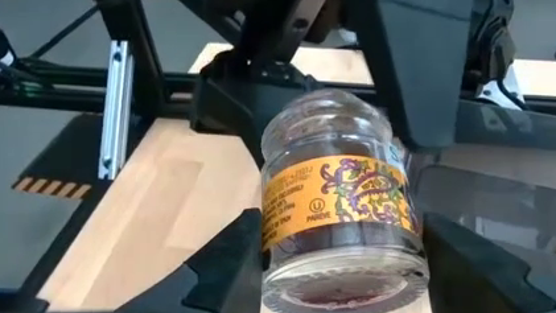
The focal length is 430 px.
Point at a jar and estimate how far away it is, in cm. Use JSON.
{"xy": [344, 254], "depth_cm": 9.1}
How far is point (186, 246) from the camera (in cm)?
40.0
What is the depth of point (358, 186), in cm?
10.1
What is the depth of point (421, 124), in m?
0.10
